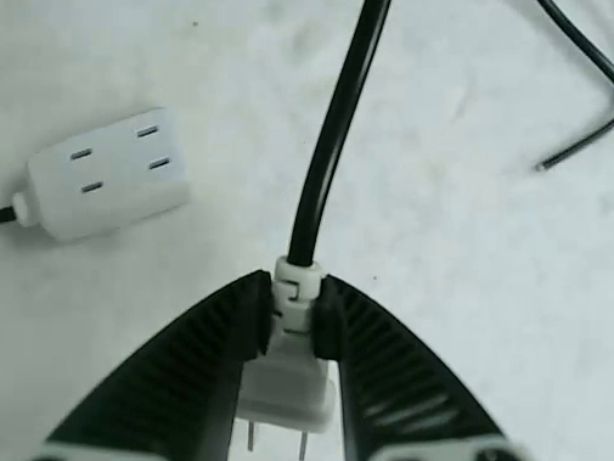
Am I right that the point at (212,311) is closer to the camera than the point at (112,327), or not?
Yes
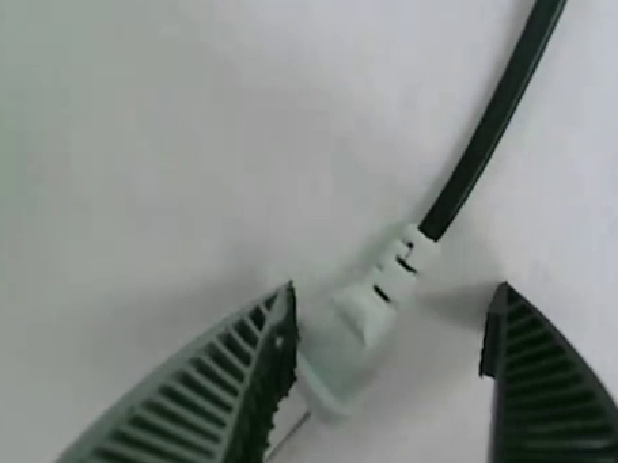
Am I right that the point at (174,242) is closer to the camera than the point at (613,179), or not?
No
